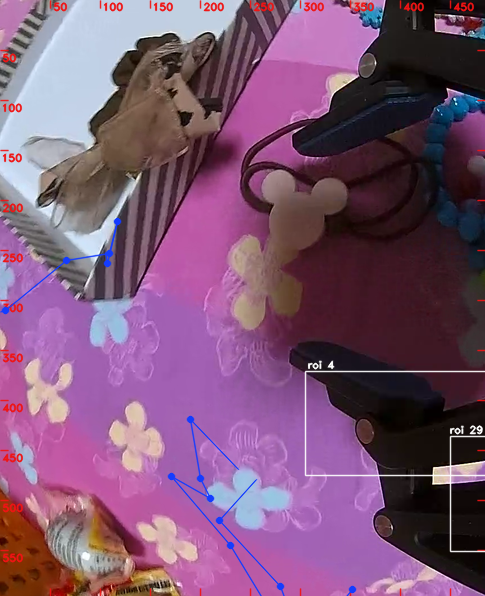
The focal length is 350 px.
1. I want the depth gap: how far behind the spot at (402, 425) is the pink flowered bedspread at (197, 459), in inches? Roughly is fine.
4 inches
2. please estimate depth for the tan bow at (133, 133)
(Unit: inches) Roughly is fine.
4 inches
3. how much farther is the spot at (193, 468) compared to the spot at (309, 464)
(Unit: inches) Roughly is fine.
1 inch
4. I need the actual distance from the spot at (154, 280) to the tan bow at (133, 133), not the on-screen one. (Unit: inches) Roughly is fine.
3 inches
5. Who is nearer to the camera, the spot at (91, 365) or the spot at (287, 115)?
the spot at (287, 115)
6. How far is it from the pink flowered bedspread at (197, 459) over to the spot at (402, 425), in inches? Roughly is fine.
5 inches
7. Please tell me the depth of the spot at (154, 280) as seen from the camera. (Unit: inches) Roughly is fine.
7 inches
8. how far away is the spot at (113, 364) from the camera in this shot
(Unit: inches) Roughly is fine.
7 inches
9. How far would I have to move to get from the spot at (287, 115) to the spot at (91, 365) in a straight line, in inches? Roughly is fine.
7 inches
